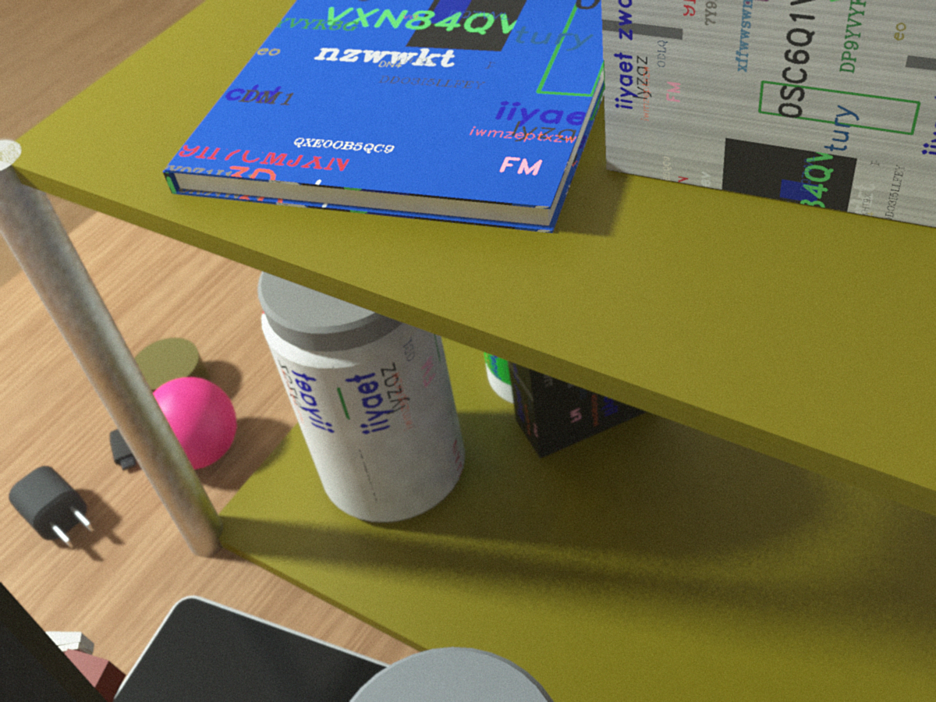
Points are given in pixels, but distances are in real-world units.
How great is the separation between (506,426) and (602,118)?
0.831ft

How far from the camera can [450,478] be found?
515mm

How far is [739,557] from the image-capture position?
481mm

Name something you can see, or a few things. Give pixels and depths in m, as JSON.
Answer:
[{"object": "jar", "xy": [366, 401], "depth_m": 0.445}]

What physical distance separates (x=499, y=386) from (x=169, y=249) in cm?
28.3

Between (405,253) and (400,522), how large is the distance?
0.25m

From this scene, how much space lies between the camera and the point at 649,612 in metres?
0.47

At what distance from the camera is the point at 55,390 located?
2.055 feet

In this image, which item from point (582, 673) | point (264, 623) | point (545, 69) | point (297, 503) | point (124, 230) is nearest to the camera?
point (545, 69)

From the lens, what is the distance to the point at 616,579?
481mm

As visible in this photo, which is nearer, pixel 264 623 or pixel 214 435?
pixel 264 623

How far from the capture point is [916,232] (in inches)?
10.81

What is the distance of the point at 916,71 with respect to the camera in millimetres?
245

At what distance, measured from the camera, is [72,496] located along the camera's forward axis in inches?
21.27

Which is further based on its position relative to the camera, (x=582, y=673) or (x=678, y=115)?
(x=582, y=673)

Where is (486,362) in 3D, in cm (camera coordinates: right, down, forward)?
(1.0, 0.6, 56.2)

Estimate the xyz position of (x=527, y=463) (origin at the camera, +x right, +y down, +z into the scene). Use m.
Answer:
(0.031, 0.059, 0.533)

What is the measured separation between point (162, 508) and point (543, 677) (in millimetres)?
232
